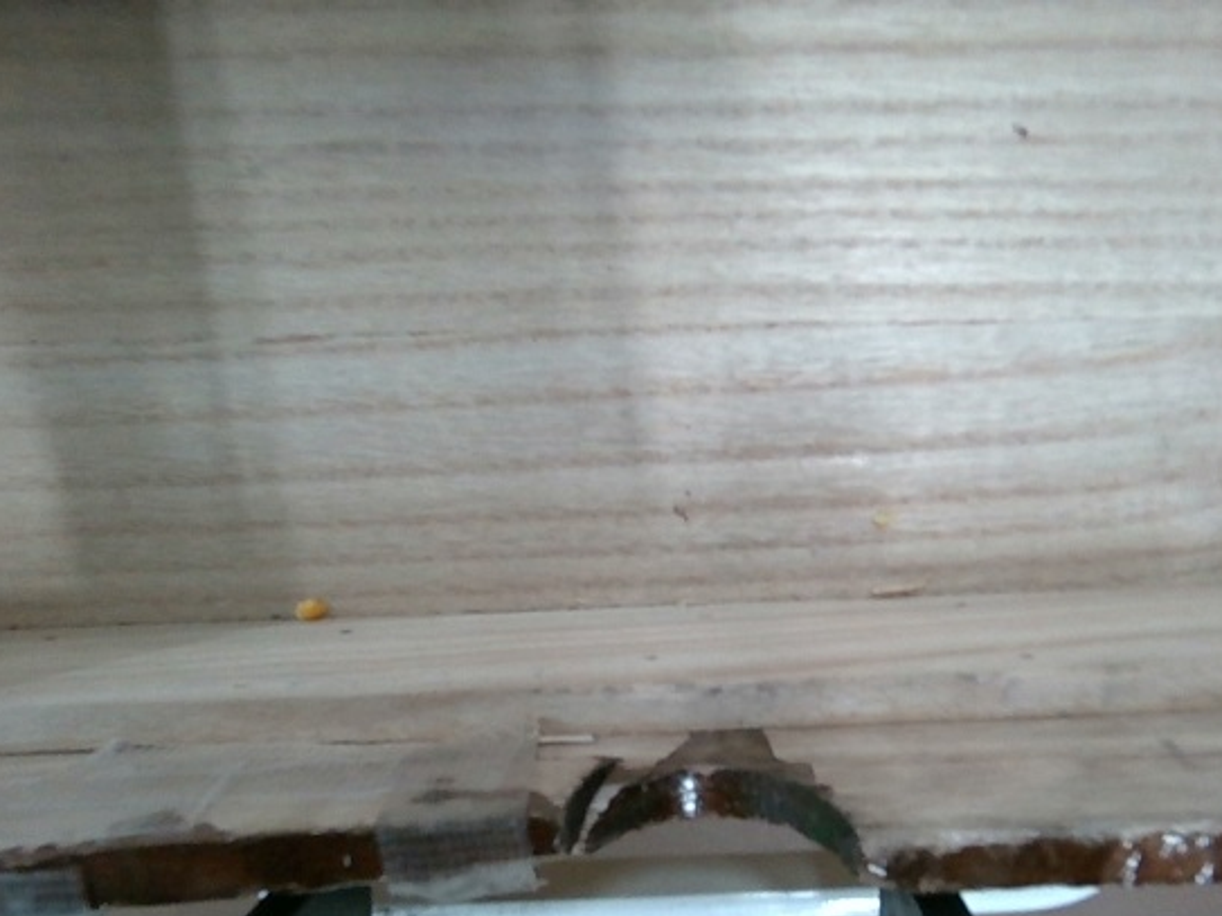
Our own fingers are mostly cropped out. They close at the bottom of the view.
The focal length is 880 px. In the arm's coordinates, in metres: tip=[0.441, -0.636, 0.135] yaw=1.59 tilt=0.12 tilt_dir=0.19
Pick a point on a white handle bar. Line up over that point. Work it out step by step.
White handle bar: at (624, 910)
Spot straight below the gripper: (623, 879)
Gap right in the image ≈ 0.000 m
Gap up in the image ≈ -0.001 m
Image right, in the arm's axes = (cos(yaw), sin(yaw)) = (cos(1.59), sin(1.59)) = (-0.019, 1.000)
Image up, in the arm's axes = (-sin(yaw), cos(yaw)) = (-1.000, -0.019)
Move = gap right × image right + gap up × image up = 0.000 × (-0.019, 1.000) + (-0.001) × (-1.000, -0.019) = (0.001, 0.000) m
New position = tip + move = (0.441, -0.636) + (0.001, 0.000) = (0.442, -0.636) m
Distance to move = √(0.001² + 0.000²) = 0.001 m
Lined up before moving (within 0.02 m)? 0.001 < 0.02, so yes
